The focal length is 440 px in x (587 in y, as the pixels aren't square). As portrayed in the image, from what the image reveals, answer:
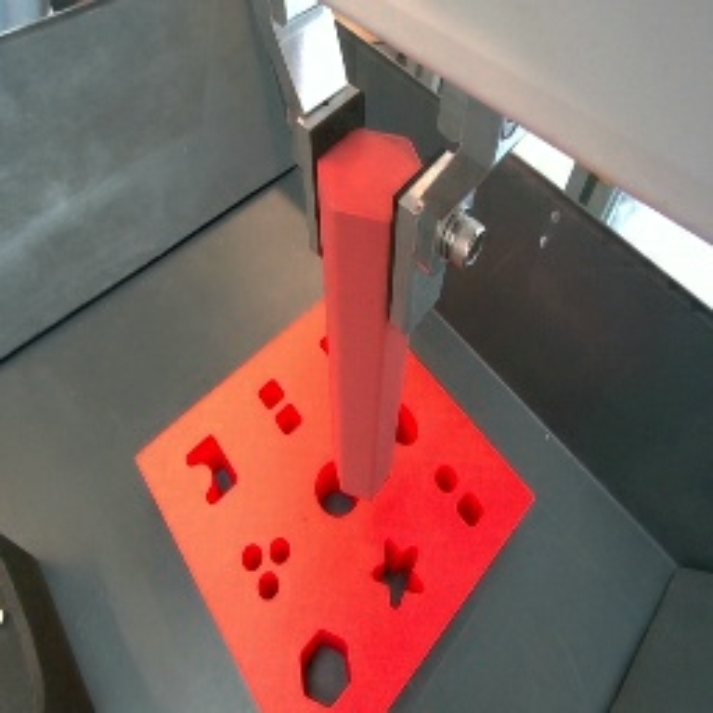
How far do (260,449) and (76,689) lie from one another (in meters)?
0.177

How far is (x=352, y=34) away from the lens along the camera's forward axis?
416 mm

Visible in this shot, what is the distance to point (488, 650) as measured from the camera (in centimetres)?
34.1

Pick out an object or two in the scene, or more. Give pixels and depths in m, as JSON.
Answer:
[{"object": "peg", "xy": [357, 366], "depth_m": 0.161}, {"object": "wide red block", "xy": [419, 572], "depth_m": 0.317}]

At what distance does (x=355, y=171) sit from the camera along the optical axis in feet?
0.426

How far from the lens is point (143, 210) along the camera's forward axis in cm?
49.4

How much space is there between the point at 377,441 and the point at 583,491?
30.6cm

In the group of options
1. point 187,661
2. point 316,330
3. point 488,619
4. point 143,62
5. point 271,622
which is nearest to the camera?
point 271,622

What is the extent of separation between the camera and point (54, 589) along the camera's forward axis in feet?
1.140

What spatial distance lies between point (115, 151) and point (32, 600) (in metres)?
0.347

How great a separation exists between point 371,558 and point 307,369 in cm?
13.6

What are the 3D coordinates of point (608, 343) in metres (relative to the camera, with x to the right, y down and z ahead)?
(0.208, -0.007, 0.345)

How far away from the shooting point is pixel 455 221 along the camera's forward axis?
116mm

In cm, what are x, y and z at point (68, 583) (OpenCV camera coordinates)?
(-22.8, 13.9, 35.0)

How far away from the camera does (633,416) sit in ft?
1.164

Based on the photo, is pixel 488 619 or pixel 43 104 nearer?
pixel 488 619

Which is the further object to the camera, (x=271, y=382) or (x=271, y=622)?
(x=271, y=382)

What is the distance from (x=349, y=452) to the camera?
0.201m
